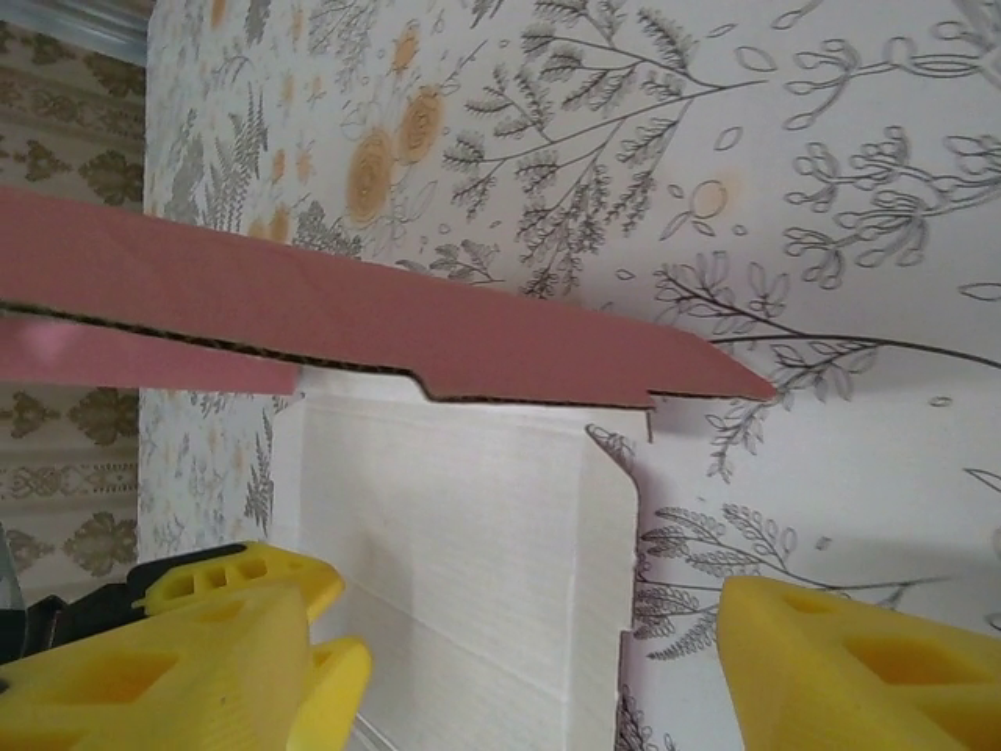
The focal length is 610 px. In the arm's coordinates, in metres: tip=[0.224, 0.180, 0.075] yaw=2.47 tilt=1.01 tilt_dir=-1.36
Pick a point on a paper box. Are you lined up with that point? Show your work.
Paper box: pixel (474, 520)
Going straight down, the gripper lands at: (733, 557)
Offset right in the image ≈ -0.091 m
Offset up in the image ≈ 0.002 m
Image right, in the arm's axes = (cos(yaw), sin(yaw)) = (cos(2.47), sin(2.47)) = (-0.783, 0.622)
Image up, in the arm's axes = (-sin(yaw), cos(yaw)) = (-0.622, -0.783)
Move = offset right × image right + offset up × image up = -0.091 × (-0.783, 0.622) + 0.002 × (-0.622, -0.783) = (0.070, -0.058) m
Target = tip + move = (0.224, 0.180) + (0.070, -0.058) = (0.294, 0.122) m
Length of the move = √(0.070² + (-0.058)²) = 0.091 m
Lined up (within 0.02 m)? 0.091 ≥ 0.02, so no
